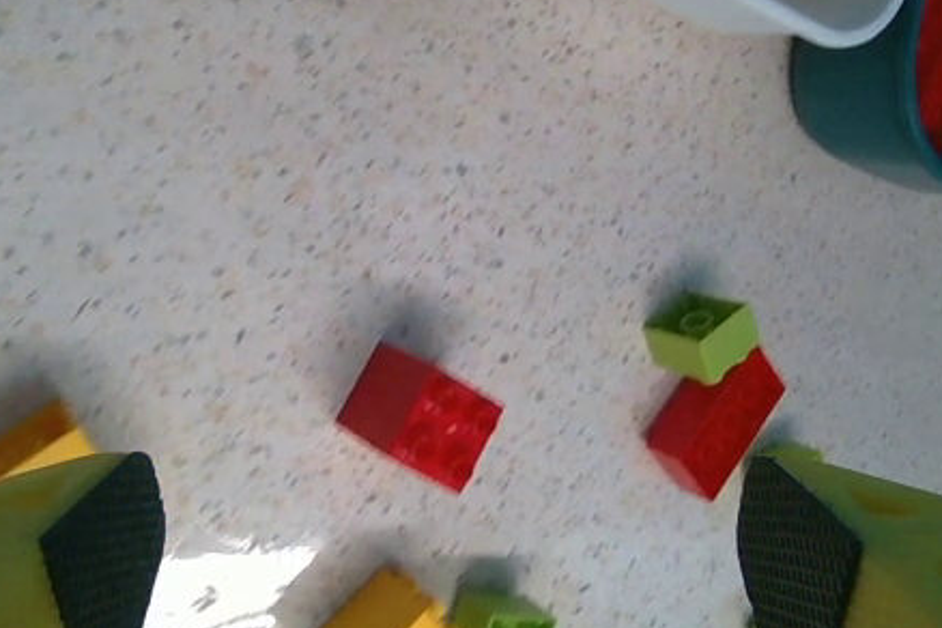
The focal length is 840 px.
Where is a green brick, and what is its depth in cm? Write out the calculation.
Pixel: (704, 334)
Opposite edges: (666, 367), (736, 303)
Apparent size = √((736 − 666)² + (367 − 303)²) = 95 px
Physical size ≈ 3.9 cm
Distance = focal length × physical size ÷ apparent size = 840 × 3.9 ÷ 95 = 34.5 cm
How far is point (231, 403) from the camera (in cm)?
26.3
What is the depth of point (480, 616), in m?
0.30
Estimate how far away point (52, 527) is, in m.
0.07
